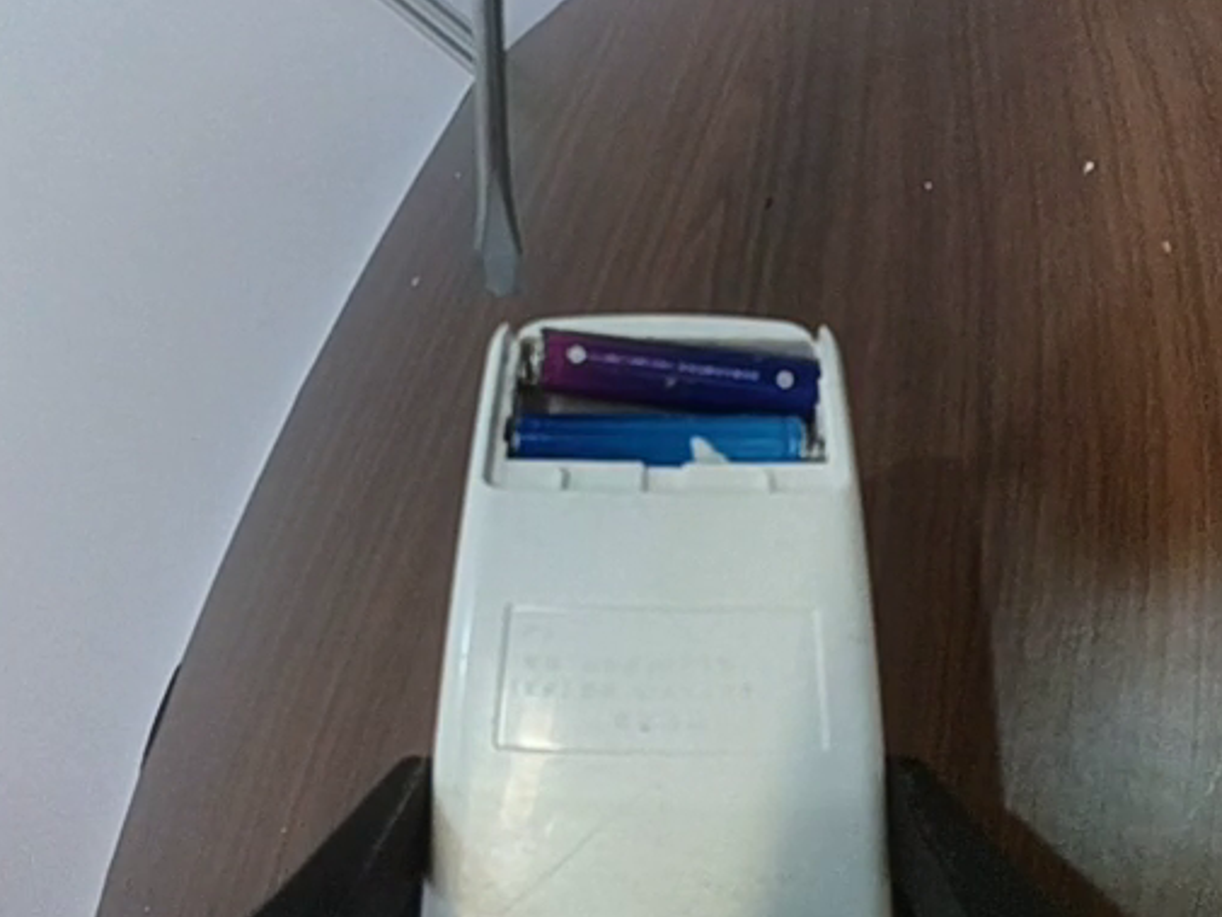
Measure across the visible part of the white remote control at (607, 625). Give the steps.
Actual size ≈ 5.3 cm
Edge pixels: (446, 625), (874, 625)
Size in the image = 874 − 446 = 428 px
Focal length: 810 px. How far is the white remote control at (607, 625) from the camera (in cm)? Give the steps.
Distance from the camera = focal length × actual size ÷ size in the image = 810 × 5.3 ÷ 428 = 10.0 cm
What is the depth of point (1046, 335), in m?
0.137
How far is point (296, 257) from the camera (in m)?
0.609
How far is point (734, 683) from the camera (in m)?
0.090
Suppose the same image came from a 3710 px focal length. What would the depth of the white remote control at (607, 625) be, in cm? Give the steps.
Distance from the camera = focal length × actual size ÷ size in the image = 3710 × 5.3 ÷ 428 = 45.9 cm
